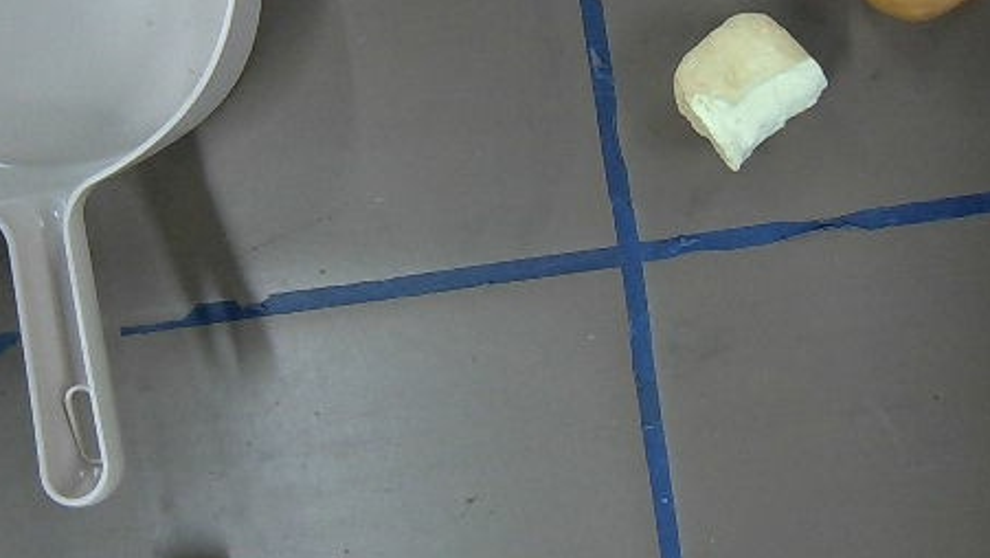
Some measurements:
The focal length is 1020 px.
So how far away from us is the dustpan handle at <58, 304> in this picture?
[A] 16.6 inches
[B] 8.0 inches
A
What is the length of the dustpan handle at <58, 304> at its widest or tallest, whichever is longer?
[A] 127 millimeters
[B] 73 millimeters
A
